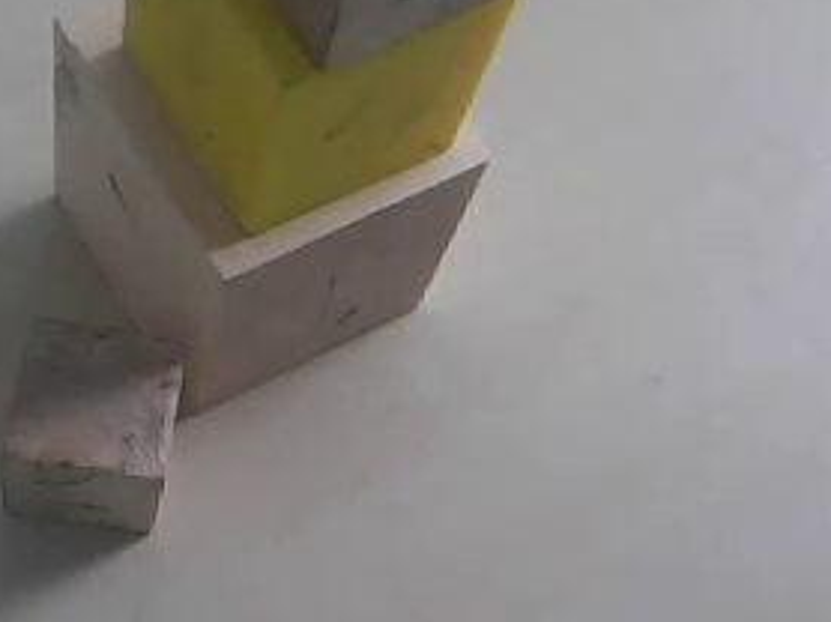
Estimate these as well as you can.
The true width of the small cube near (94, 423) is 3.9 cm.
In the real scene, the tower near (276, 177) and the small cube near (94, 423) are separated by 7.9 cm, point to point.
